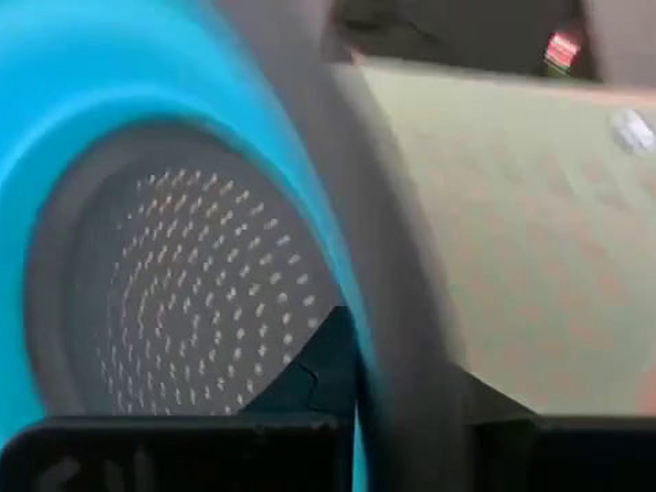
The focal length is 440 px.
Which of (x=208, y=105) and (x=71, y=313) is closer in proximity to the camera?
(x=208, y=105)

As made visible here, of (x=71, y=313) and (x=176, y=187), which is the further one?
(x=71, y=313)

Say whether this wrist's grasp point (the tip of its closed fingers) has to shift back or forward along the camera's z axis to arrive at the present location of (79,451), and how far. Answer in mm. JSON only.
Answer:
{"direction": "back", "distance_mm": 75}

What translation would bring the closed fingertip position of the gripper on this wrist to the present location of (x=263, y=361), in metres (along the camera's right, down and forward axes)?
(-0.027, 0.018, 0.032)

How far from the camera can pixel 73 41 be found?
0.122 meters

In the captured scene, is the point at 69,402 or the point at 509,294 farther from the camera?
the point at 69,402

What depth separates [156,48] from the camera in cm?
11.6

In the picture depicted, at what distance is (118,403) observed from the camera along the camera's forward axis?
171 mm

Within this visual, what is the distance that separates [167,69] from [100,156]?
0.161 ft

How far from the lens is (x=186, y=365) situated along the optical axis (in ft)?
0.508

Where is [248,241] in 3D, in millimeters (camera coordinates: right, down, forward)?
(-25, -1, 138)

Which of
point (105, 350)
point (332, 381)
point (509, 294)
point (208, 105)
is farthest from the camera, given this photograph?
point (105, 350)

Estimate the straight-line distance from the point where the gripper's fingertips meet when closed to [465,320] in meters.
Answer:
0.065

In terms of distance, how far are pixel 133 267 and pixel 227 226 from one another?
1.81 inches

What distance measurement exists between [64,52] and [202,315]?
90mm

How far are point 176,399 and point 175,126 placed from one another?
9.7cm

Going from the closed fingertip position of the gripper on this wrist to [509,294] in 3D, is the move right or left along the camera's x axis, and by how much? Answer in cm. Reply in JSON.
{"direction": "right", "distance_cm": 5.5}

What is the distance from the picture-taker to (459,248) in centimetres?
16.2

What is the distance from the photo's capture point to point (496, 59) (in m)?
0.319

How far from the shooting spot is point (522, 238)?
150 millimetres

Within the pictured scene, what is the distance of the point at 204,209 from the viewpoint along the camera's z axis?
143mm

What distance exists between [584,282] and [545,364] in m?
0.028

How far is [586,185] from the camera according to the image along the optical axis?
14.2 cm

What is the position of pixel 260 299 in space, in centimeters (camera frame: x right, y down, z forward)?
(-2.1, 1.7, 13.9)

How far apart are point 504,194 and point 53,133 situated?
6.10 inches

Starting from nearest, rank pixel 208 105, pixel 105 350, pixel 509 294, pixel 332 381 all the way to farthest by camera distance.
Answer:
pixel 332 381 → pixel 208 105 → pixel 509 294 → pixel 105 350

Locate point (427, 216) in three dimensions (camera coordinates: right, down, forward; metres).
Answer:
(0.037, -0.011, 0.170)
